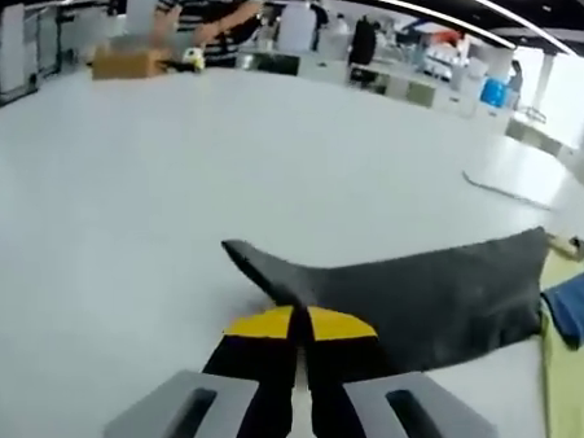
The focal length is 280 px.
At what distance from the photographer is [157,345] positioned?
6.77 inches

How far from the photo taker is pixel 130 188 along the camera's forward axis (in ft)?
1.00

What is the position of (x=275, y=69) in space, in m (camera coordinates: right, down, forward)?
(-0.163, -1.383, 2.280)

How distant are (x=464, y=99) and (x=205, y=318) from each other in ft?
8.19

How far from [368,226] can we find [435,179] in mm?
200

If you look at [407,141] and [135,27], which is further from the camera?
[135,27]

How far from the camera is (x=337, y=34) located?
1.86 meters

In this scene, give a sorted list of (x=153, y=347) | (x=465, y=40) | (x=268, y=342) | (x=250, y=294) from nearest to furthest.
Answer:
(x=268, y=342)
(x=153, y=347)
(x=250, y=294)
(x=465, y=40)

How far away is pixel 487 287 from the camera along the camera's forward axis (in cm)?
21.2

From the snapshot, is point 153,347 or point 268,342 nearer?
point 268,342

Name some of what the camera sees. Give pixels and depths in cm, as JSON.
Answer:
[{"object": "dark grey fabric sleeve", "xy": [416, 292], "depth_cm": 21.1}]

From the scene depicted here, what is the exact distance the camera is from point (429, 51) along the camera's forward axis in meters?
4.28

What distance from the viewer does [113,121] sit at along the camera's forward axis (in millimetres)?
460

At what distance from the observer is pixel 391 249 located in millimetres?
261

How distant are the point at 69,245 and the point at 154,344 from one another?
6.33 inches

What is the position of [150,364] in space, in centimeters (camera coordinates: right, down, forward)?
(-10.0, 10.6, 15.7)

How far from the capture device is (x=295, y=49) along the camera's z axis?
2.01 meters

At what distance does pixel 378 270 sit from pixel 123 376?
22.2cm
